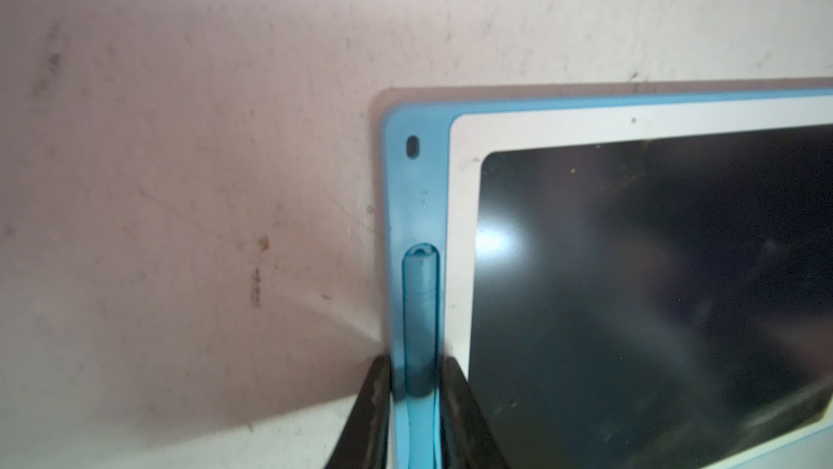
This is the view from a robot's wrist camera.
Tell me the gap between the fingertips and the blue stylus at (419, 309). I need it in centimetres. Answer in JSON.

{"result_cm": 2.4}

